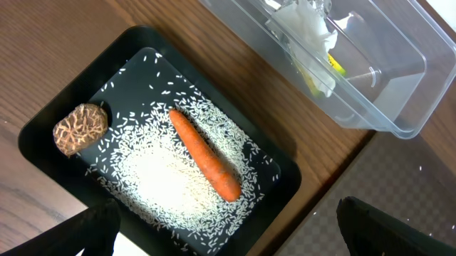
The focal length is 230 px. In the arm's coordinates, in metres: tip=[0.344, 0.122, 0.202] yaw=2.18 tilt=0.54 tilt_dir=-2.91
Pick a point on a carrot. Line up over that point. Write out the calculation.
Carrot: at (224, 182)
Going straight down, the gripper lands at: (194, 162)
Error right in the image ≈ 0.034 m
Error up in the image ≈ -0.024 m
Image right, in the arm's axes = (cos(yaw), sin(yaw)) = (cos(2.18), sin(2.18)) = (-0.572, 0.820)
Image up, in the arm's axes = (-sin(yaw), cos(yaw)) = (-0.820, -0.572)
Move = error right × image right + error up × image up = 0.034 × (-0.572, 0.820) + (-0.024) × (-0.820, -0.572) = (0.000, 0.042) m
New position = tip + move = (0.344, 0.122) + (0.000, 0.042) = (0.344, 0.164) m
Distance to move = √(0.000² + 0.042²) = 0.042 m
Lined up to begin with (within 0.02 m)? 0.042 ≥ 0.02, so no
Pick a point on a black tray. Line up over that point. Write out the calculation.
Black tray: at (64, 169)
Going straight down, the gripper lands at: (194, 162)
Error right in the image ≈ -0.148 m
Error up in the image ≈ -0.010 m
Image right, in the arm's axes = (cos(yaw), sin(yaw)) = (cos(2.18), sin(2.18)) = (-0.572, 0.820)
Image up, in the arm's axes = (-sin(yaw), cos(yaw)) = (-0.820, -0.572)
Move = error right × image right + error up × image up = -0.148 × (-0.572, 0.820) + (-0.010) × (-0.820, -0.572) = (0.093, -0.116) m
New position = tip + move = (0.344, 0.122) + (0.093, -0.116) = (0.437, 0.006) m
Distance to move = √(0.093² + (-0.116)²) = 0.149 m
Lined up to begin with (within 0.02 m)? 0.149 ≥ 0.02, so no
